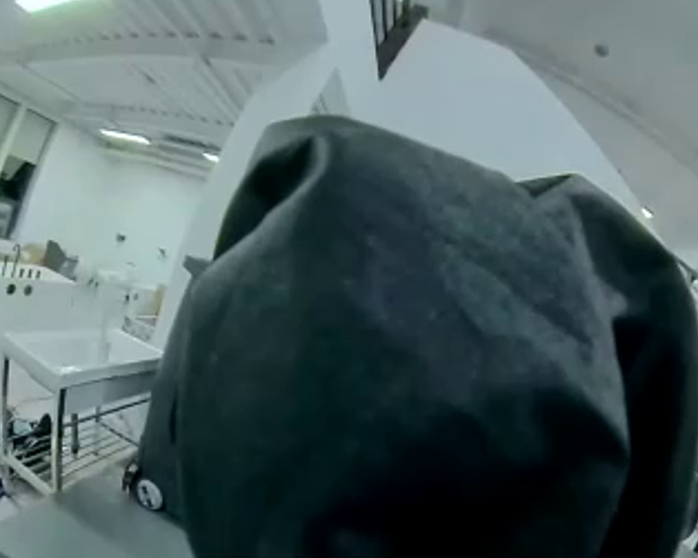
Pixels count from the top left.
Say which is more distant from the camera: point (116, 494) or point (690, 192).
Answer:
Point (690, 192).
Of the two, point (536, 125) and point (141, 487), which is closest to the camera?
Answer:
Point (141, 487).
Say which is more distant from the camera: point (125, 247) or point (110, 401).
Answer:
Point (125, 247).
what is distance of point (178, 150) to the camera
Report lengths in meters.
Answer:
5.14 meters.
